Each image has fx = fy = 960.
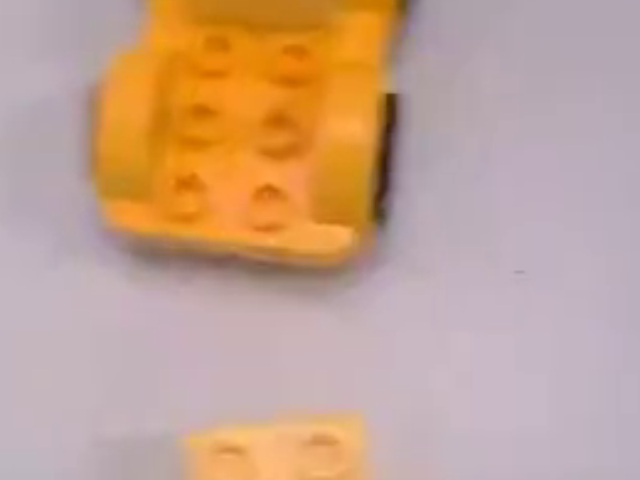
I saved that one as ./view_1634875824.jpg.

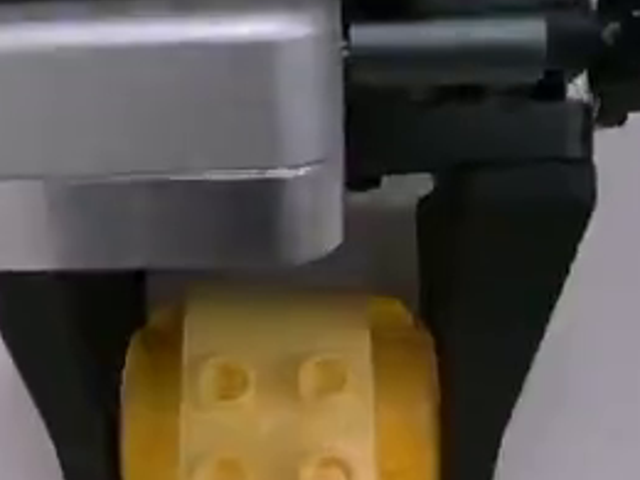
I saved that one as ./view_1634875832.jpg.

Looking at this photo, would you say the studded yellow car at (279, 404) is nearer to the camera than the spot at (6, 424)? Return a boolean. True
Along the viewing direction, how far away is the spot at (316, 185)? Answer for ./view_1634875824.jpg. Close to 18.1 centimeters.
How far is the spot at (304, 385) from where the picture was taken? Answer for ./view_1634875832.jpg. 15.7 centimeters.
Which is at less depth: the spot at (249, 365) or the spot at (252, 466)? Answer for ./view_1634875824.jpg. The nearer one is the spot at (252, 466).
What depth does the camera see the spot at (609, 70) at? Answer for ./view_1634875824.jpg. About 21.7 centimeters.
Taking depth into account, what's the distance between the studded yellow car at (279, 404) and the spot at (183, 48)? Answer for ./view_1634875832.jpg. 8.3 centimeters
